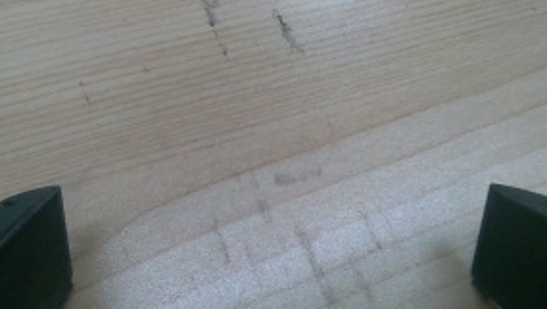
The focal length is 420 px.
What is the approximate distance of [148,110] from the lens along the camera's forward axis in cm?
11.5

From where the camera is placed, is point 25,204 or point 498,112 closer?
point 25,204

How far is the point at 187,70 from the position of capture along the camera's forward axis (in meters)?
0.123

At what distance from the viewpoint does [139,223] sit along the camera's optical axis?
9.9cm

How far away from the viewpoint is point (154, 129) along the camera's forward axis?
11.2 centimetres

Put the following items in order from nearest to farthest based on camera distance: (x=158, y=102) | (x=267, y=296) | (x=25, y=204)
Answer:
(x=25, y=204) < (x=267, y=296) < (x=158, y=102)

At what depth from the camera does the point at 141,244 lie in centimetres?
9.7

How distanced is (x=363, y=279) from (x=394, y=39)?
0.251 ft

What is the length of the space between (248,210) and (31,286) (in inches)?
2.05

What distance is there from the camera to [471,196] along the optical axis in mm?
111

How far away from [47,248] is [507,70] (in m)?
0.134

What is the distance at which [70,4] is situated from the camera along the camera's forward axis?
13.2 centimetres

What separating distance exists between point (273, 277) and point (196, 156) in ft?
0.122

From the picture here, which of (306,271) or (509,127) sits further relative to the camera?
(509,127)

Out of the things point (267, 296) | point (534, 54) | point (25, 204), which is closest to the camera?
point (25, 204)

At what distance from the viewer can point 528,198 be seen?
0.263 feet

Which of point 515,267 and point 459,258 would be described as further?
point 459,258

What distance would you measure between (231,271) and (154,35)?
0.078 meters

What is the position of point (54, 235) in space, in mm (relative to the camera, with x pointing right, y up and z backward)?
(-42, -15, -74)

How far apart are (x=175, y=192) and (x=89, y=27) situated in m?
0.065

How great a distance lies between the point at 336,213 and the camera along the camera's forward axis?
106mm

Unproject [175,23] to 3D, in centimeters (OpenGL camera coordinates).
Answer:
(-3.1, 4.1, -13.2)

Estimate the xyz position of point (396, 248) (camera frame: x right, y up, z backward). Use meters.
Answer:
(0.029, -0.023, -0.103)
